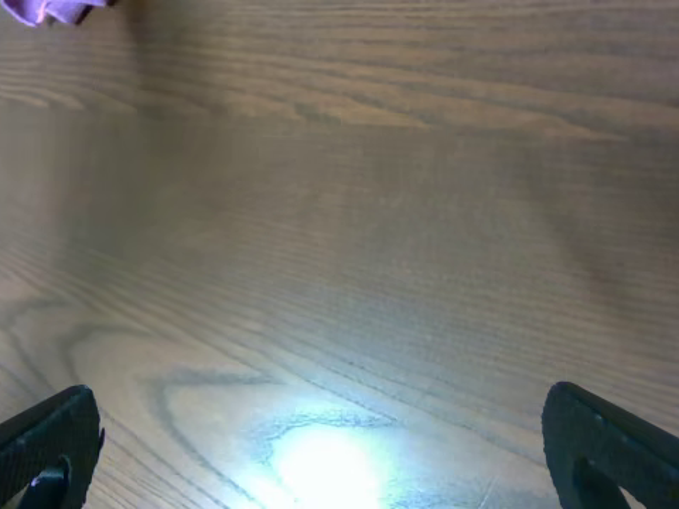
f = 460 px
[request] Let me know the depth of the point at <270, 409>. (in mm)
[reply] 295
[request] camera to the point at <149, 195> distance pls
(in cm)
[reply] 37.4
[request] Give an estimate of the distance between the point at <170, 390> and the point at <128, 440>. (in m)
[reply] 0.053
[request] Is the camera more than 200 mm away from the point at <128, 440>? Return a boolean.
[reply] true
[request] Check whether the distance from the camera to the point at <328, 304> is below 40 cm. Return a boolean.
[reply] true
